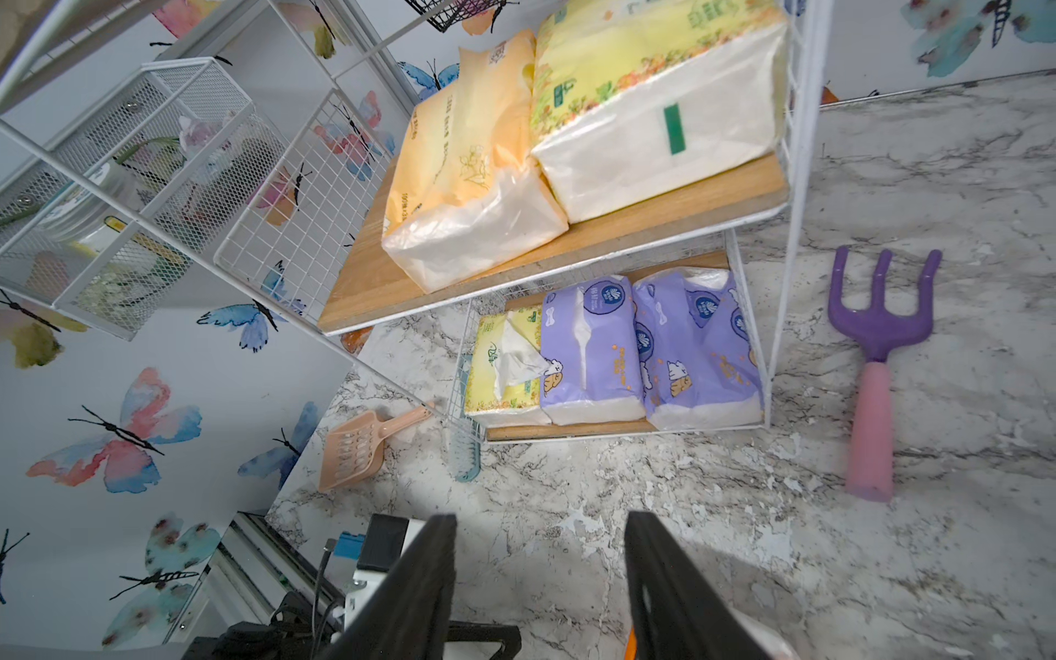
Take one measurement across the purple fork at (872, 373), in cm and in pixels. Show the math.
Physical size ≈ 21.4 cm
Opposite edges: (857, 496), (888, 250)
Size in the image = sqrt((888 - 857)^2 + (496 - 250)^2) = 248 px
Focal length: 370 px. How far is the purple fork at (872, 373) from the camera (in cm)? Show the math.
Distance from the camera = focal length * physical size / size in the image = 370 * 21.4 / 248 = 31.9 cm
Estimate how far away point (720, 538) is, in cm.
30.9
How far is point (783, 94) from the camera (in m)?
0.134
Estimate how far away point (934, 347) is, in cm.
30.8
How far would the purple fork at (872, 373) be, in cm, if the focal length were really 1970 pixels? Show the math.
Distance from the camera = focal length * physical size / size in the image = 1970 * 21.4 / 248 = 170.0 cm
